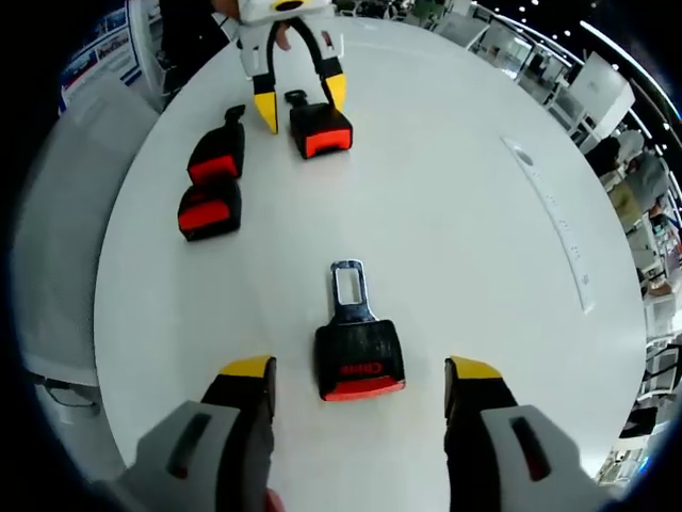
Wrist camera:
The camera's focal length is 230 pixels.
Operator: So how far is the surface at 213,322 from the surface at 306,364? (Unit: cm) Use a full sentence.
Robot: distance from the surface at 213,322 to the surface at 306,364 is roughly 7.3 cm
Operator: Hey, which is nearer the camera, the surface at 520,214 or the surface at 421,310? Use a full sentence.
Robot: Of the surface at 421,310 and the surface at 520,214, the one nearer the lens is the surface at 421,310.
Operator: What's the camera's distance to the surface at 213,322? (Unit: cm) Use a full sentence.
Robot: The range from the camera to the surface at 213,322 is 13.7 cm.
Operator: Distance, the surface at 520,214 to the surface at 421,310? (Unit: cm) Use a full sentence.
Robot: distance from the surface at 520,214 to the surface at 421,310 is roughly 18.4 cm
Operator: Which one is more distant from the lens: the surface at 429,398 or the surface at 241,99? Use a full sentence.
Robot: Between the surface at 429,398 and the surface at 241,99, the one lying at greater depth is the surface at 241,99.
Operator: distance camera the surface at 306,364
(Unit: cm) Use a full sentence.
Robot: The z-distance from the camera to the surface at 306,364 is 13.6 cm.
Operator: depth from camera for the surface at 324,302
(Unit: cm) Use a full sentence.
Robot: The surface at 324,302 has a depth from the camera of 15.2 cm.
